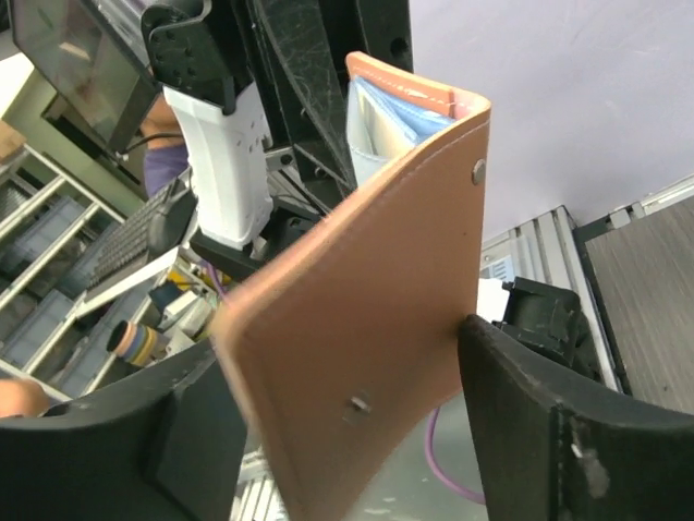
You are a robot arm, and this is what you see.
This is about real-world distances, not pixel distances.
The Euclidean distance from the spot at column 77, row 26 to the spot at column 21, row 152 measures 376.4 cm.
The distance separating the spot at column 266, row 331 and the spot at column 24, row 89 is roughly 479.7 cm.
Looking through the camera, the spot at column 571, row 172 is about 65.5 cm away.
